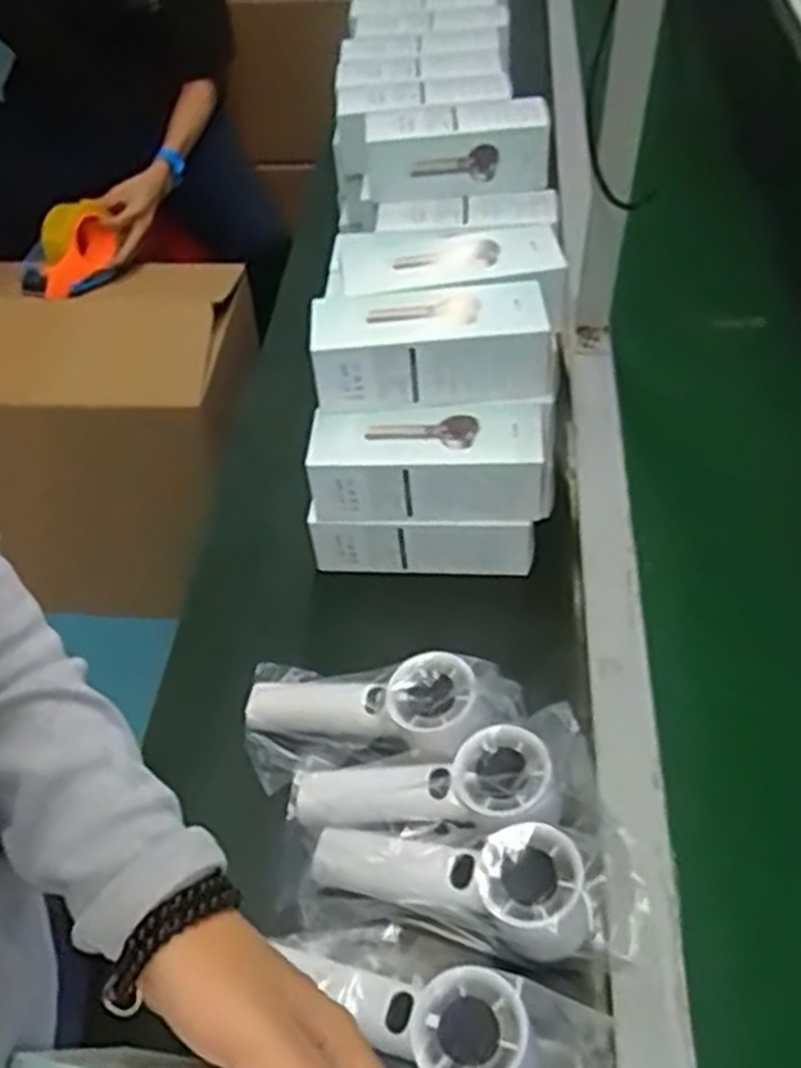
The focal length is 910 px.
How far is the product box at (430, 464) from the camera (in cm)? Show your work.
Edge pixels: (305, 462), (553, 462)
True size ≈ 17.7 cm
Size in pixels = 553 - 305 = 248 px
Depth = focal length · true size / size in pixels = 910 · 17.7 / 248 = 64.9 cm
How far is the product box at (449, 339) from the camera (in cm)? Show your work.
Edge pixels: (309, 355), (556, 339)
True size ≈ 17.5 cm
Size in pixels = √((556 - 309)² + (355 - 339)²) = 248 px
Depth = focal length · true size / size in pixels = 910 · 17.5 / 248 = 64.2 cm
